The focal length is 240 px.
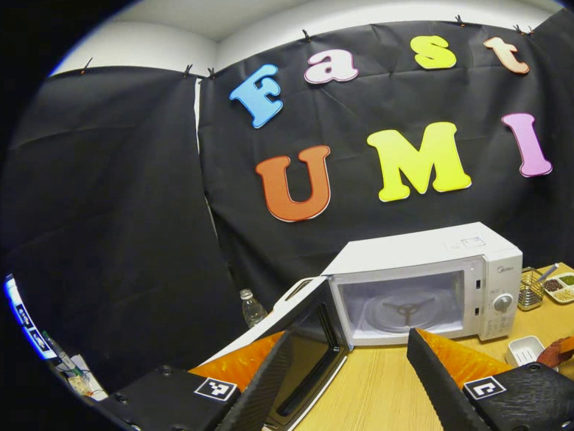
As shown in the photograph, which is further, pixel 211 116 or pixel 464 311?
pixel 211 116

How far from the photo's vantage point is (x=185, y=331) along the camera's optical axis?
2.676 ft

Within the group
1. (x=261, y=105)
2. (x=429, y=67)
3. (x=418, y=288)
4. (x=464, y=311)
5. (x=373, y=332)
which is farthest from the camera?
(x=261, y=105)

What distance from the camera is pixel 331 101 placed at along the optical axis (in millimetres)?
817

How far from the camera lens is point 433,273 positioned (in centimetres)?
33.6

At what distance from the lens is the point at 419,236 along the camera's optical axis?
1.722ft

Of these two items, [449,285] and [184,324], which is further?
[184,324]

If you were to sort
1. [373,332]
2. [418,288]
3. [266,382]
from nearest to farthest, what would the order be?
1. [266,382]
2. [373,332]
3. [418,288]

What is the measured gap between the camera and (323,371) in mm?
365

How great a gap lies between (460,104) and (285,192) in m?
0.788

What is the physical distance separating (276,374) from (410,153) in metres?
0.841

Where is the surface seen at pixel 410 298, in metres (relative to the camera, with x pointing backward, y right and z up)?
(-0.529, 0.320, -0.256)

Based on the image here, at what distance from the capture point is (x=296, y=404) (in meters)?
0.278

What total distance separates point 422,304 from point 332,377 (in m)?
0.307

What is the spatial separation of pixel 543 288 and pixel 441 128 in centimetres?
70.0

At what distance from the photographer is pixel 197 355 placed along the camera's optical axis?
81.4 centimetres

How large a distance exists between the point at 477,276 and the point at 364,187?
0.551m

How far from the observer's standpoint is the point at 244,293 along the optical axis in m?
0.541

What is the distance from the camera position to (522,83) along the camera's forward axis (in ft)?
1.382

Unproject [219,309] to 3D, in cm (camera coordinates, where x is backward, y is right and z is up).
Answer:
(-93.6, -32.0, -44.8)

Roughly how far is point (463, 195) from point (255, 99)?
959 millimetres

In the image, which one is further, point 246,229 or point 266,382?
point 246,229

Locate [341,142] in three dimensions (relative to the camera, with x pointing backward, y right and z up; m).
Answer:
(-0.818, 0.187, 0.307)
